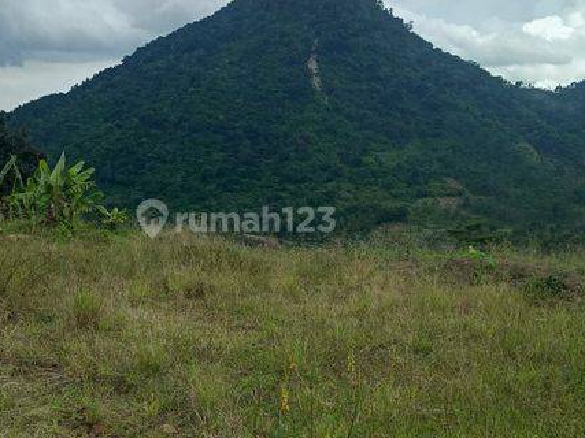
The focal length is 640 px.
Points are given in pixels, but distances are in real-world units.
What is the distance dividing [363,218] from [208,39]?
141 feet

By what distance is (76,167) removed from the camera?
9.38 meters

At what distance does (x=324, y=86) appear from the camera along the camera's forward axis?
6889 centimetres

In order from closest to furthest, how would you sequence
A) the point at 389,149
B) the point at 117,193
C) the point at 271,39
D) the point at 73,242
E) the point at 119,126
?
the point at 73,242
the point at 117,193
the point at 119,126
the point at 389,149
the point at 271,39

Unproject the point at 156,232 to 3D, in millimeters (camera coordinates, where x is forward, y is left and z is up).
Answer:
(8925, 1935, -185)

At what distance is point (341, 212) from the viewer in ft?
145

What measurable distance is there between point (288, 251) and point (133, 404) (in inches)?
220

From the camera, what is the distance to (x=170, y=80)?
211ft

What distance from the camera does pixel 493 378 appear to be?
372 cm

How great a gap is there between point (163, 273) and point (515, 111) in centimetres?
8170

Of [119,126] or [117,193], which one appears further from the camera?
[119,126]

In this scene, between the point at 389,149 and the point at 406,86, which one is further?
the point at 406,86

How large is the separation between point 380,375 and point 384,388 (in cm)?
32

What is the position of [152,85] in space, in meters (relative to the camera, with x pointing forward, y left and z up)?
(63.23, 14.13, 13.51)

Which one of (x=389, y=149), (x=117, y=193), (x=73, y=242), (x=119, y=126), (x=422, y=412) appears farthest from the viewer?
(x=389, y=149)

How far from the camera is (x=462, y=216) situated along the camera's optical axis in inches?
1864

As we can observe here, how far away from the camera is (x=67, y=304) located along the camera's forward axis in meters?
4.64

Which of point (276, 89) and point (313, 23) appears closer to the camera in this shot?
point (276, 89)

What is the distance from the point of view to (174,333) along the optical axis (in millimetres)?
4200

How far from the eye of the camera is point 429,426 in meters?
3.07

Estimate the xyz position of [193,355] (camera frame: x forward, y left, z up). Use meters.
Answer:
(3.95, 0.62, -0.86)

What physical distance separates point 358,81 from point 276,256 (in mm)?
67245

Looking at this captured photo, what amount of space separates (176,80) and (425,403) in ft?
211
